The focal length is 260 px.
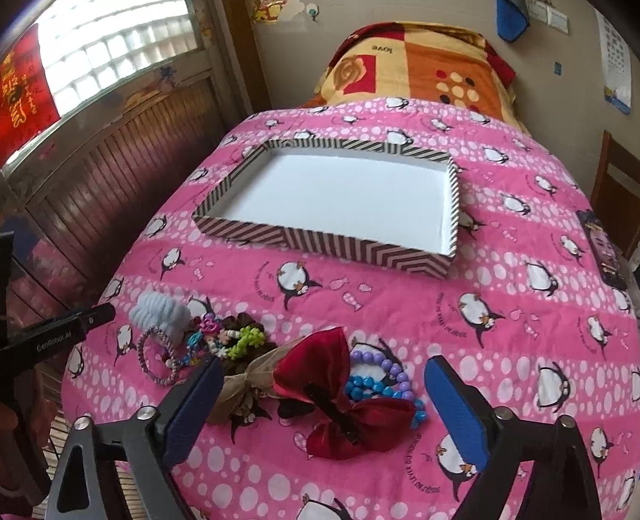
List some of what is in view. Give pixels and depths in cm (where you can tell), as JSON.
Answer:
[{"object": "dark booklet", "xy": [603, 249]}, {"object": "dark red bow clip", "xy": [342, 405], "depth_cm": 14.9}, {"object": "beige bow", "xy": [246, 379], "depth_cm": 18.0}, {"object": "pink penguin quilt", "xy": [402, 298], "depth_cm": 24.1}, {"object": "braided hair tie", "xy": [158, 354]}, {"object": "striped box", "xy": [318, 236], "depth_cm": 26.4}]

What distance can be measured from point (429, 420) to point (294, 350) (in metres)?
0.126

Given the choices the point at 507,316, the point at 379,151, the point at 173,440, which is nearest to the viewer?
the point at 173,440

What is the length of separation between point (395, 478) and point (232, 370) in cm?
16.0

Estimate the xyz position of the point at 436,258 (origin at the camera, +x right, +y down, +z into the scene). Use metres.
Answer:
(0.109, -0.003, 0.226)

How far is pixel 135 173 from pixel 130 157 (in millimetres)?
42

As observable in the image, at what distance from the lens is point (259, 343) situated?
7.91 inches

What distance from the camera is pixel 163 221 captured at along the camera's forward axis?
1.278 feet

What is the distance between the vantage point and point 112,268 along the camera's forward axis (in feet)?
1.424

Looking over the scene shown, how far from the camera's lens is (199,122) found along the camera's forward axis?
62.4 cm

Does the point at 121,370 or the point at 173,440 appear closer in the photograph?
the point at 173,440

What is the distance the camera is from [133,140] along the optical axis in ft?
1.417

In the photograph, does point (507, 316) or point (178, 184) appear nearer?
point (507, 316)

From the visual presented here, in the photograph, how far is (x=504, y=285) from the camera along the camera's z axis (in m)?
0.233

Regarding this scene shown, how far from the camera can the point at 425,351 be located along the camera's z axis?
0.670ft

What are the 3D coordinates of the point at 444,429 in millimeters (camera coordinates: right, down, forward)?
(100, 132, 156)

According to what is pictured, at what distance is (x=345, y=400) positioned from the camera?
15.3 centimetres

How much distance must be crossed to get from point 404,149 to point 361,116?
0.203 meters
